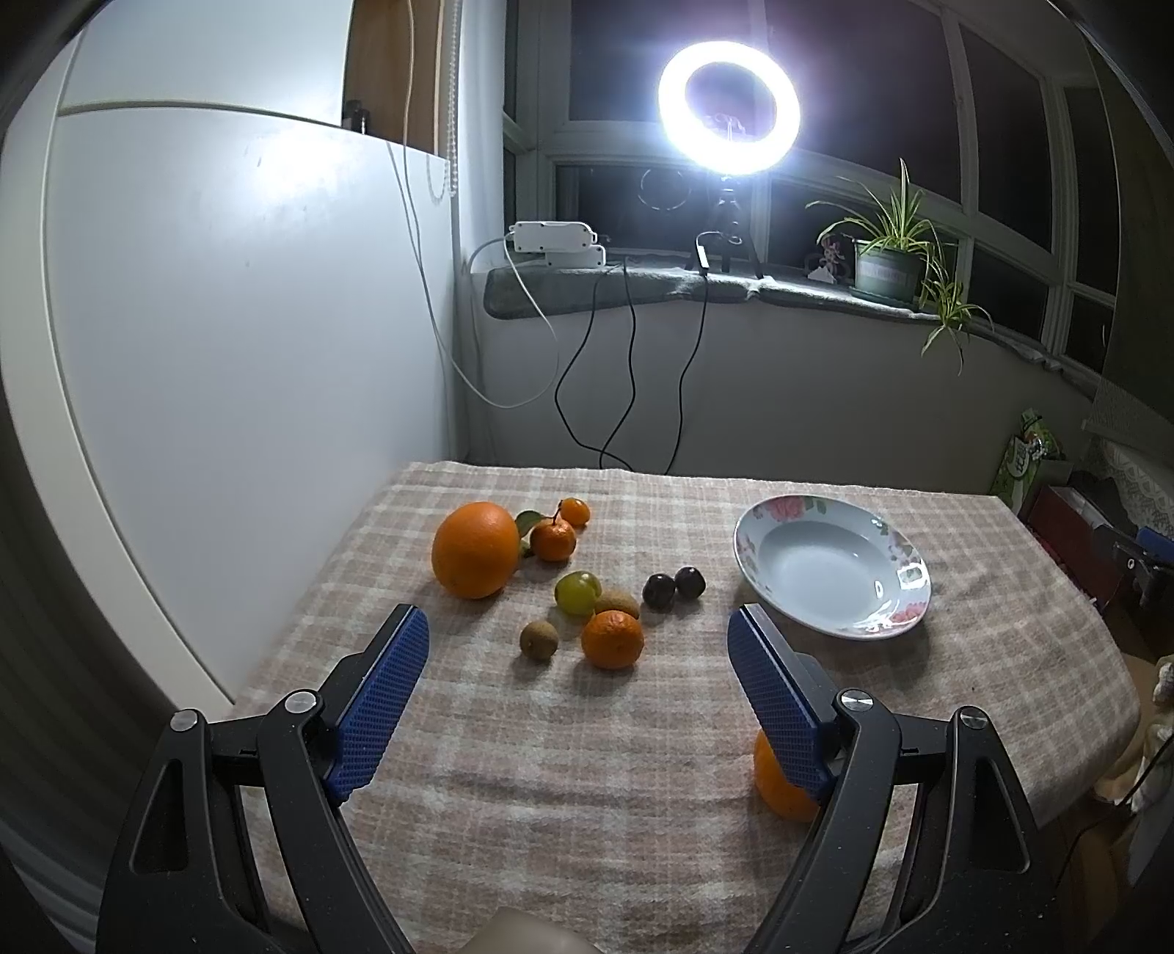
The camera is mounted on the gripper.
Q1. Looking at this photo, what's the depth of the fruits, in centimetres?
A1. 32.1

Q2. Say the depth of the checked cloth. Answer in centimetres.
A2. 21.4

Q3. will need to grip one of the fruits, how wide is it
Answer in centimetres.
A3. 3.3

